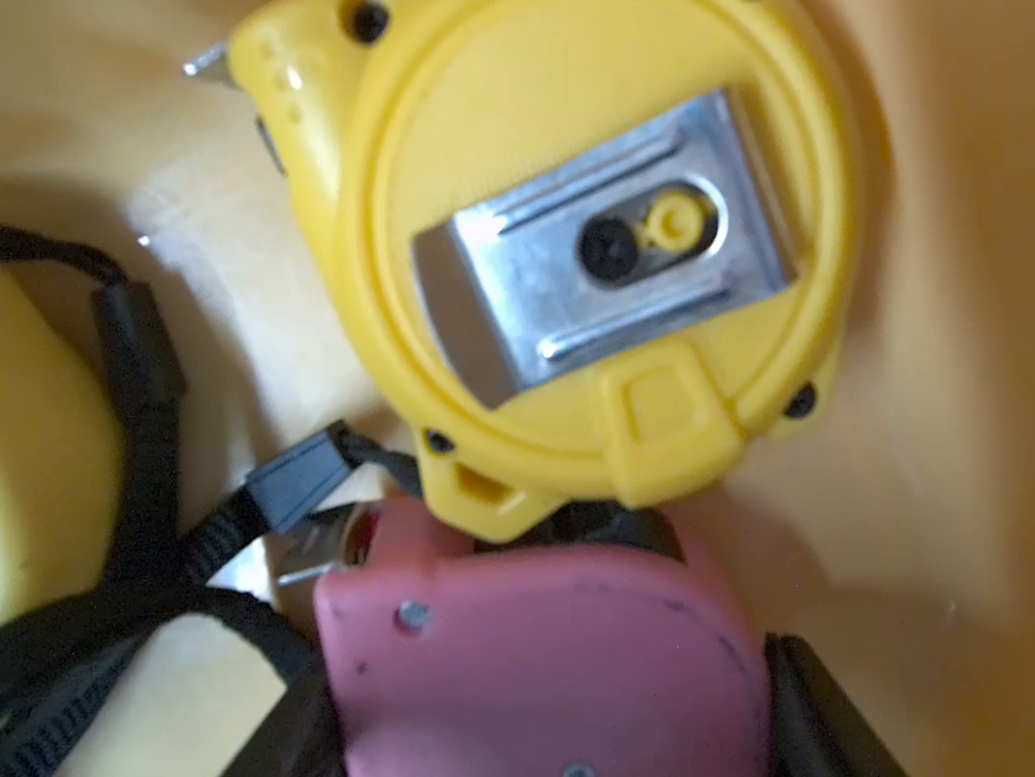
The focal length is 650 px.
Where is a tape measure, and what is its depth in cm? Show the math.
Position in the image: (553, 112)
Opposite edges: (344, 324), (828, 55)
Span in pixels = sqrt((828 - 344)^2 + (324 - 55)^2) = 554 px
Physical span ≈ 5.7 cm
Distance = focal length * physical span / span in pixels = 650 * 5.7 / 554 = 6.7 cm
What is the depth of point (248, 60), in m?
0.065
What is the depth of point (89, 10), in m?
0.084
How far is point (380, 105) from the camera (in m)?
0.065
